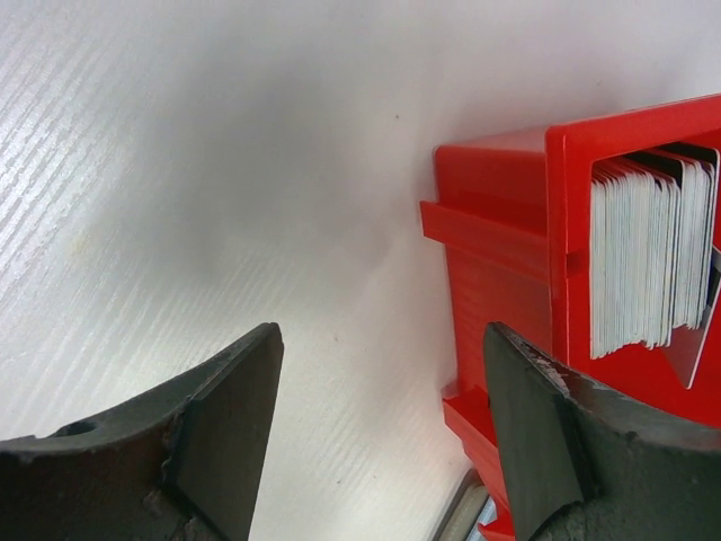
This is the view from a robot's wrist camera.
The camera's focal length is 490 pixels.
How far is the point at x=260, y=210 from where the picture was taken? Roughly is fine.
~7 inches
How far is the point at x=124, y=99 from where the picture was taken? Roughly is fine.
~6 inches
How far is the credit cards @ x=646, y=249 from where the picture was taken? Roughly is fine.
~5 inches
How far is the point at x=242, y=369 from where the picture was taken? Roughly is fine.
~4 inches
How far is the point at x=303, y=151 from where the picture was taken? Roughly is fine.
~7 inches
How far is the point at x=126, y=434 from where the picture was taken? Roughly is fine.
~3 inches
